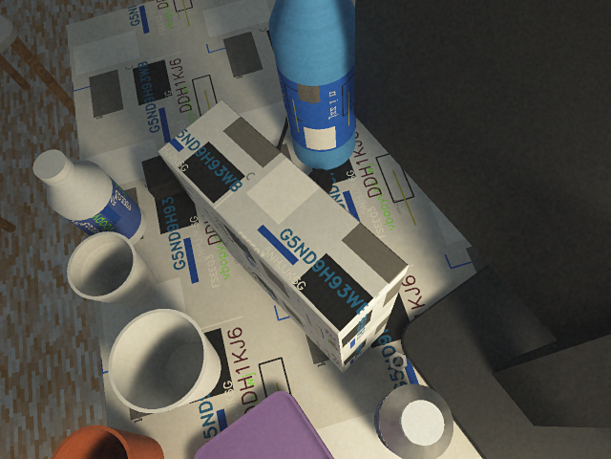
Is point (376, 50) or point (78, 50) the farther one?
point (78, 50)

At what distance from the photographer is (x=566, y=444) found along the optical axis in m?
0.415

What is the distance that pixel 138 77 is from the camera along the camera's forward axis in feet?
2.068

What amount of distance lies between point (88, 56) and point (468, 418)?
653 millimetres

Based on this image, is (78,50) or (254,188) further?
(78,50)

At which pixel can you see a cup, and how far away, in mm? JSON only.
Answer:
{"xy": [162, 362], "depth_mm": 471}

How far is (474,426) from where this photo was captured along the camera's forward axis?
1.402ft

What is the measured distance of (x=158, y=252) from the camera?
1.741 feet

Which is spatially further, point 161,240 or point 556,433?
point 161,240

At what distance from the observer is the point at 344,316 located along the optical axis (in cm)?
26.3

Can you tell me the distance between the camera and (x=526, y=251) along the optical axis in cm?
31.7

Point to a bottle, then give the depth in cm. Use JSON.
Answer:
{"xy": [414, 423], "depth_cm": 33.4}

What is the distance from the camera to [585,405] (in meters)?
0.311

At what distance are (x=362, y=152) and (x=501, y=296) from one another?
223mm

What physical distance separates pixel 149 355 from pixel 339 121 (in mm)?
294

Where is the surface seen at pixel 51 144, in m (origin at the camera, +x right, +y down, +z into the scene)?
(-0.827, -0.275, 1.520)

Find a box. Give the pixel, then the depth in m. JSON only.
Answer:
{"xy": [288, 233], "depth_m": 0.285}

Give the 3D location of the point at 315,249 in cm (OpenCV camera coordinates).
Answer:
(0.6, 1.2, 27.9)

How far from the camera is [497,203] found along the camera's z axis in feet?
1.028

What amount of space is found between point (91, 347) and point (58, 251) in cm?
31.4
